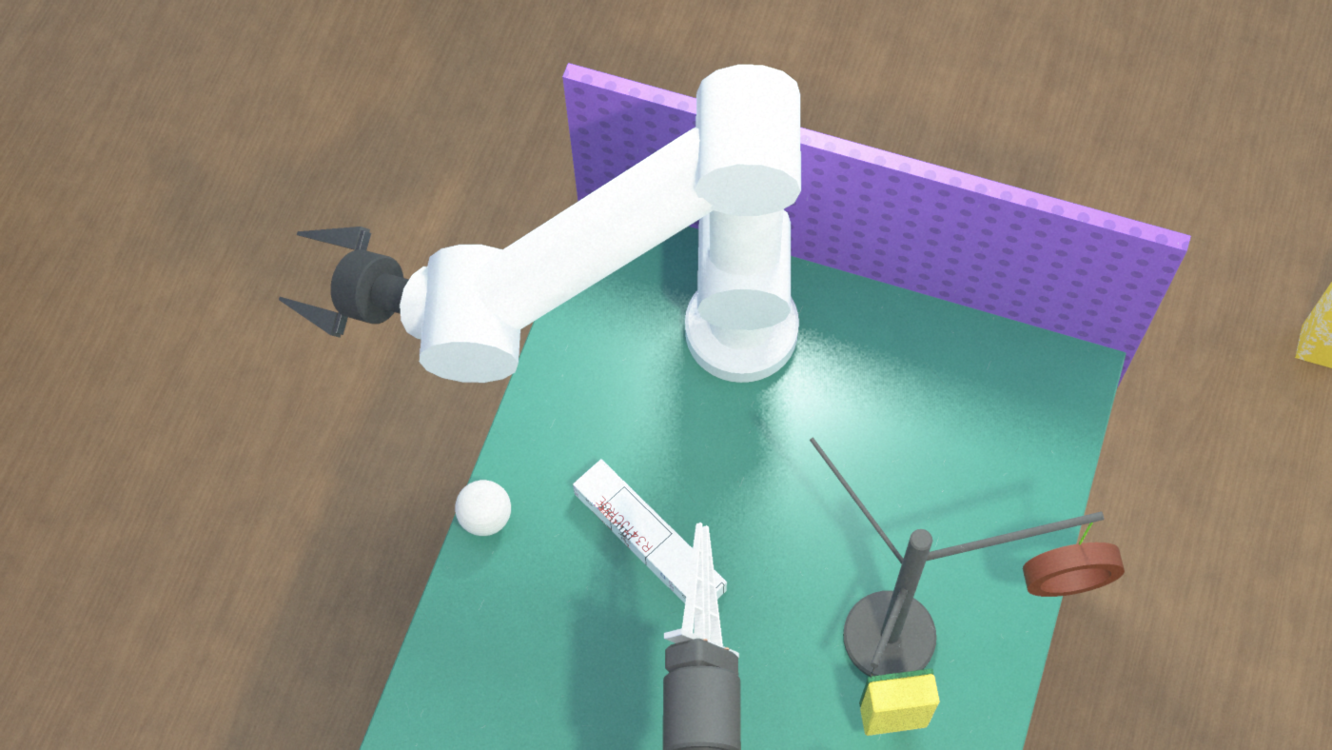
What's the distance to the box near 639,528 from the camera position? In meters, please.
roughly 2.20m

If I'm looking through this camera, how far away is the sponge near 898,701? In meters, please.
roughly 1.97m

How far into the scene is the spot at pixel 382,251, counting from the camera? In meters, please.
roughly 3.29m

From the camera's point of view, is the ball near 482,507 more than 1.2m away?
yes

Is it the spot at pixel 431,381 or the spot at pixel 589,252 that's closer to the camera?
the spot at pixel 589,252

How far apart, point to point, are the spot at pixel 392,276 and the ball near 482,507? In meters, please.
roughly 0.30m

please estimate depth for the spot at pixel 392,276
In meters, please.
roughly 2.11m

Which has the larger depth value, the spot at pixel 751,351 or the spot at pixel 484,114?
the spot at pixel 484,114

